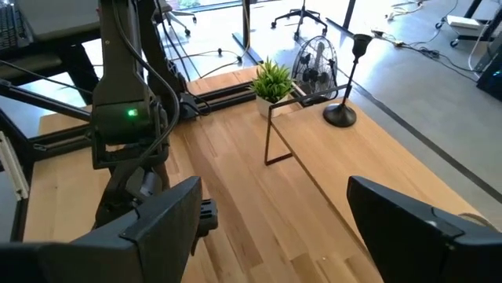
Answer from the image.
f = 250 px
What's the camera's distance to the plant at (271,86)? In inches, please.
26.1 in
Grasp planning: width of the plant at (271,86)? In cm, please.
10.1 cm
